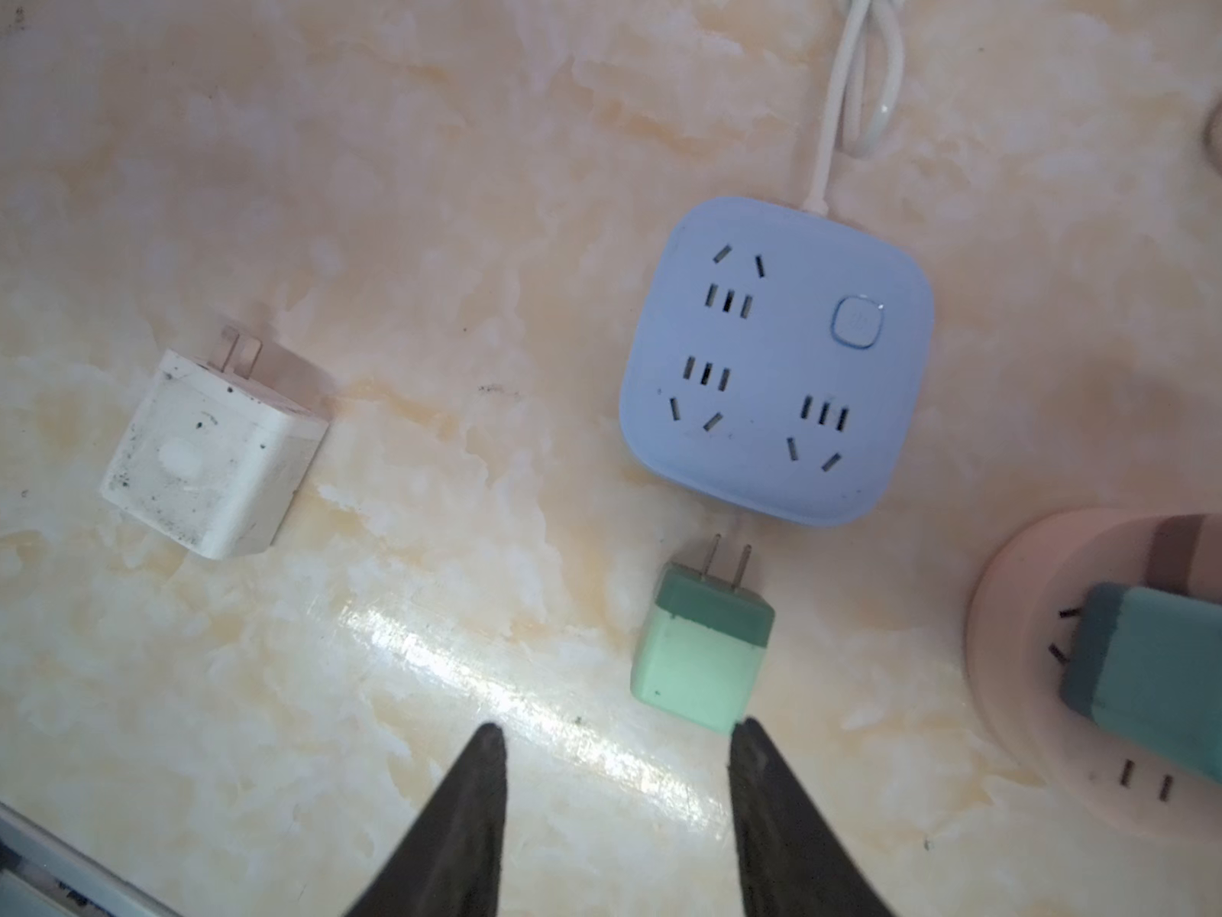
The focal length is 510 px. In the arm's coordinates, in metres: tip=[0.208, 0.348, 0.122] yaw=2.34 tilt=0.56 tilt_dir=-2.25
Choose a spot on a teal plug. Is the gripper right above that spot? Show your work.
Teal plug: pixel (1210, 682)
Spot straight below the gripper: (628, 623)
Error right in the image ≈ 0.149 m
Error up in the image ≈ 0.002 m
Image right, in the arm's axes = (cos(yaw), sin(yaw)) = (cos(2.34), sin(2.34)) = (-0.696, 0.718)
Image up, in the arm's axes = (-sin(yaw), cos(yaw)) = (-0.718, -0.696)
Move = error right × image right + error up × image up = 0.149 × (-0.696, 0.718) + 0.002 × (-0.718, -0.696) = (-0.105, 0.106) m
Goal = tip + move = (0.208, 0.348) + (-0.105, 0.106) = (0.103, 0.454) m
Distance to move = √((-0.105)² + 0.106²) = 0.149 m
Lined up (within 0.02 m)? 0.149 ≥ 0.02, so no
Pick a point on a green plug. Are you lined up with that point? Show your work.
Green plug: pixel (706, 632)
Spot straight below the gripper: (628, 623)
Error right in the image ≈ 0.028 m
Error up in the image ≈ 0.003 m
Image right, in the arm's axes = (cos(yaw), sin(yaw)) = (cos(2.34), sin(2.34)) = (-0.696, 0.718)
Image up, in the arm's axes = (-sin(yaw), cos(yaw)) = (-0.718, -0.696)
Move = error right × image right + error up × image up = 0.028 × (-0.696, 0.718) + 0.003 × (-0.718, -0.696) = (-0.022, 0.018) m
Goal = tip + move = (0.208, 0.348) + (-0.022, 0.018) = (0.186, 0.366) m
Distance to move = √((-0.022)² + 0.018²) = 0.028 m
Lined up (within 0.02 m)? 0.028 ≥ 0.02, so no
